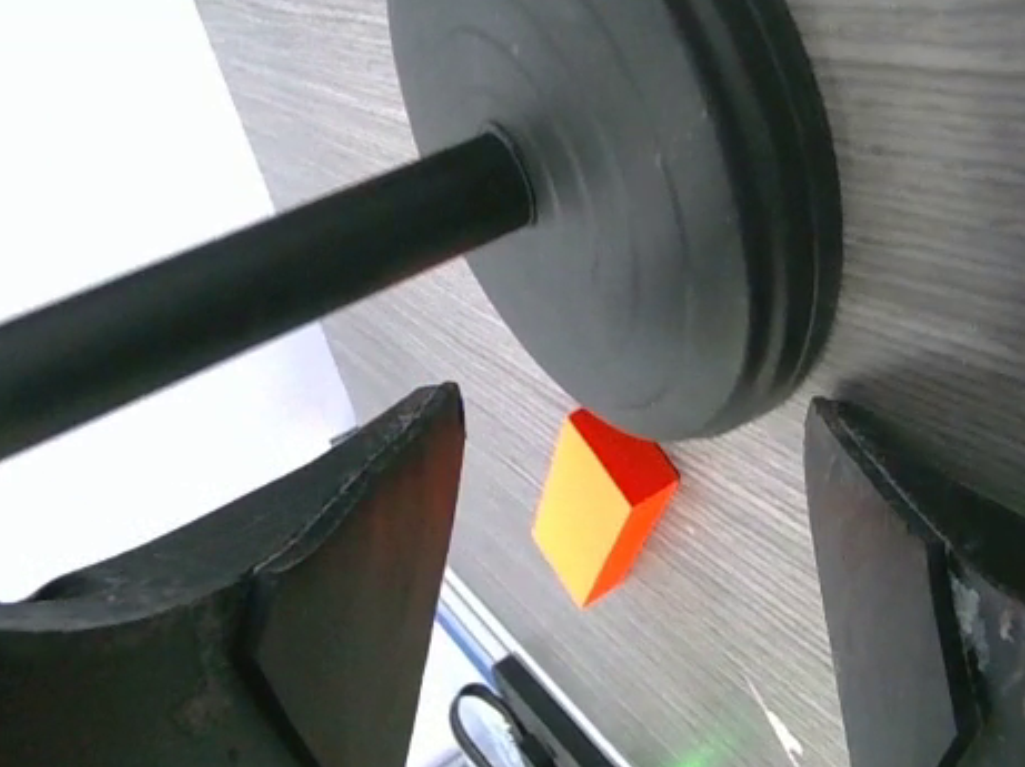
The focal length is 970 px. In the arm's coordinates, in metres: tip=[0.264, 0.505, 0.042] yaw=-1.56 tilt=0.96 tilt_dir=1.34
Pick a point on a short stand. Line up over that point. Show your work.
Short stand: pixel (590, 61)
Where the gripper would land: (675, 392)
Error right in the image ≈ -0.017 m
Error up in the image ≈ 0.051 m
Image right, in the arm's axes = (cos(yaw), sin(yaw)) = (cos(-1.56), sin(-1.56)) = (0.011, -1.000)
Image up, in the arm's axes = (-sin(yaw), cos(yaw)) = (1.000, 0.011)
Move = error right × image right + error up × image up = -0.017 × (0.011, -1.000) + 0.051 × (1.000, 0.011) = (0.051, 0.018) m
Target = tip + move = (0.264, 0.505) + (0.051, 0.018) = (0.315, 0.523) m
Length of the move = √(0.051² + 0.018²) = 0.054 m
Lined up to begin with (within 0.02 m)? 0.054 ≥ 0.02, so no
